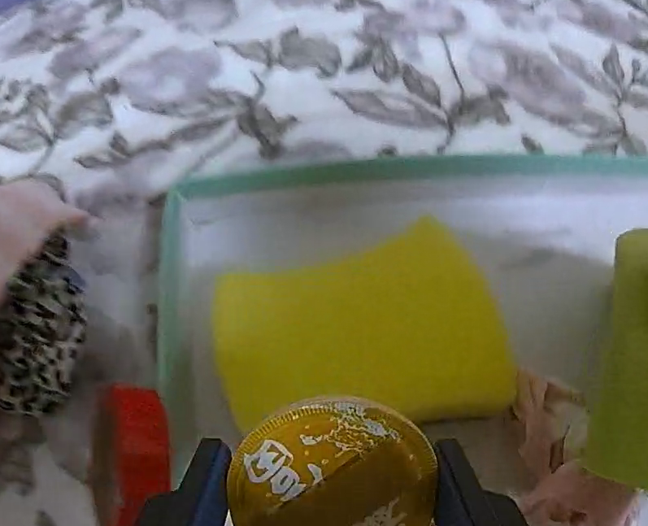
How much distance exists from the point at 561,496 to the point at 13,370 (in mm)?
199

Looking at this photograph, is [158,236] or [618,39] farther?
[618,39]

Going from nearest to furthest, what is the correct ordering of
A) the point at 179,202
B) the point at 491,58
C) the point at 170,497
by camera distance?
the point at 170,497 → the point at 179,202 → the point at 491,58

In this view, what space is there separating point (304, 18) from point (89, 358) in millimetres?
238

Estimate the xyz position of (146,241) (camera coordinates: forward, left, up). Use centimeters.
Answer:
(21.7, 8.0, 1.1)

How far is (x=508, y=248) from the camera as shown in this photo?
0.211m

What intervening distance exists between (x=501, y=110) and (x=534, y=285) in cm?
10.8

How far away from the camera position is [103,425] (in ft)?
0.503

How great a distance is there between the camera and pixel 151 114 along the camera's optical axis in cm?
25.6

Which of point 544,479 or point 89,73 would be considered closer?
point 544,479

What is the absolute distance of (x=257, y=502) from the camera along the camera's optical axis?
103 mm

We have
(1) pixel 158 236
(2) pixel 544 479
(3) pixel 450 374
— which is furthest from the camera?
(1) pixel 158 236

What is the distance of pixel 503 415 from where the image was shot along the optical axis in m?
0.175

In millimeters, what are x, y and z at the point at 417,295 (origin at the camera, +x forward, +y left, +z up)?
(168, -32, -11)

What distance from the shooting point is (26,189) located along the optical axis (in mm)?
174

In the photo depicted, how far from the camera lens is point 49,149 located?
248 mm

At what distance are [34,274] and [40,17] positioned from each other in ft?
0.937

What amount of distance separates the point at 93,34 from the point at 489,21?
27.0 centimetres

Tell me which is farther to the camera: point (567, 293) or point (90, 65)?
point (90, 65)

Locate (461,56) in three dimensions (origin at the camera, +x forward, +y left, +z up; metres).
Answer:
(0.276, -0.082, 0.127)

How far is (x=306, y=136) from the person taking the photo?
0.800ft

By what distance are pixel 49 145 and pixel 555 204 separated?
10.67 inches

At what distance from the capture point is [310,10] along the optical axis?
0.299 metres
